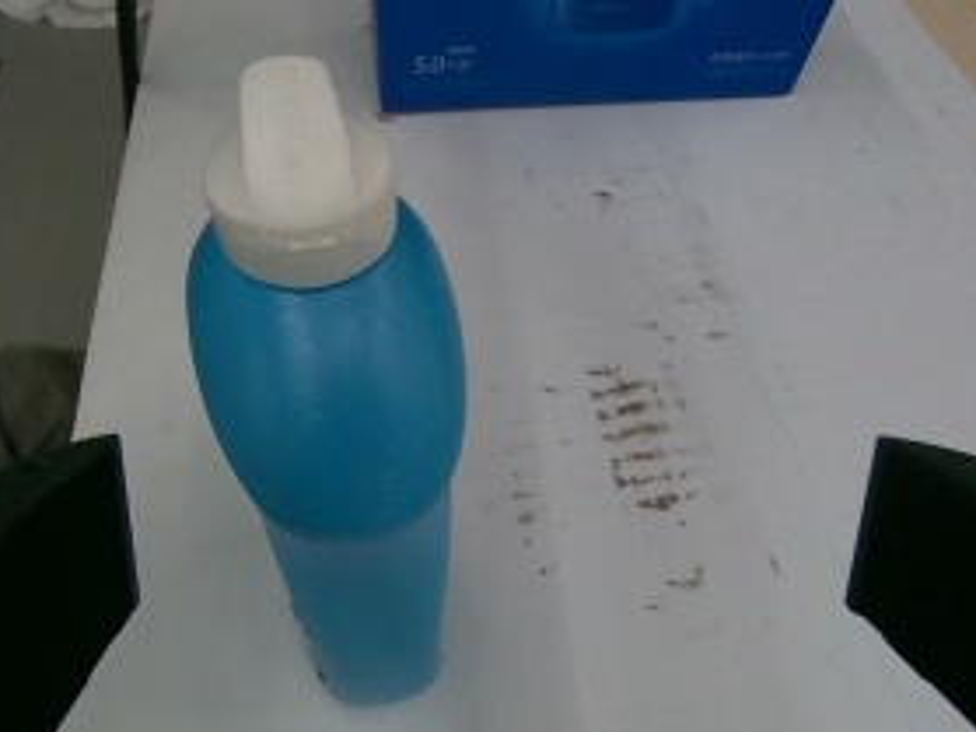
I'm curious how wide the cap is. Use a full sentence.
To grasp the cap, the gripper must open about 30 mm.
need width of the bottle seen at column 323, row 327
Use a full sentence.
A grasp on the bottle seen at column 323, row 327 requires a jaw opening of about 49 mm.
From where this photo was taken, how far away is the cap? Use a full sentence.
The distance from the camera to the cap is 119 mm.
